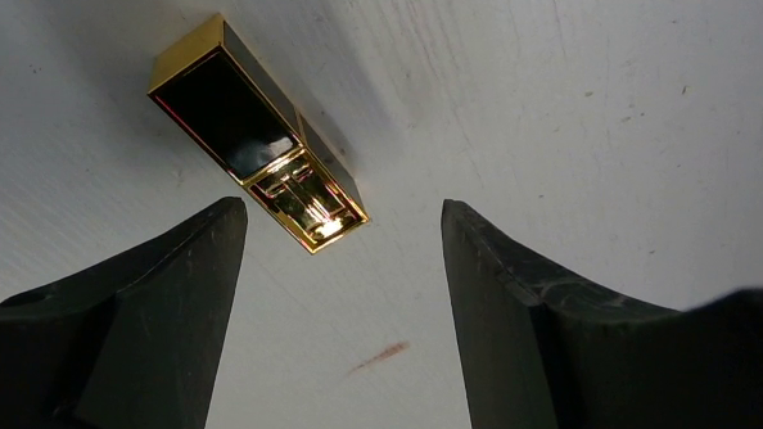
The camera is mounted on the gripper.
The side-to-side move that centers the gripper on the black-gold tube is 22 mm to the left.
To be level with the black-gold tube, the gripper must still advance 8 mm.
